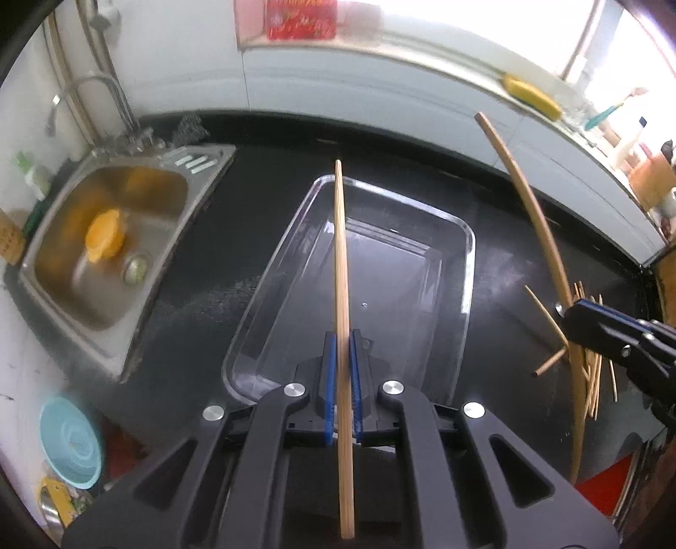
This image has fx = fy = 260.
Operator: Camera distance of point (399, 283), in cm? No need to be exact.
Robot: roughly 30 cm
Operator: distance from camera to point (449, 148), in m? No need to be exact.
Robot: roughly 0.37 m
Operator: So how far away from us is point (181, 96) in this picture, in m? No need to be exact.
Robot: roughly 0.36 m
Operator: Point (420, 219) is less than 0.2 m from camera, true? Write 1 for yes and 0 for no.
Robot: 0
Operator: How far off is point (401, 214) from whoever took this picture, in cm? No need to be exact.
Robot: roughly 32 cm
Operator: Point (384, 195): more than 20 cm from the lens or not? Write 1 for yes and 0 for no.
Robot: 1
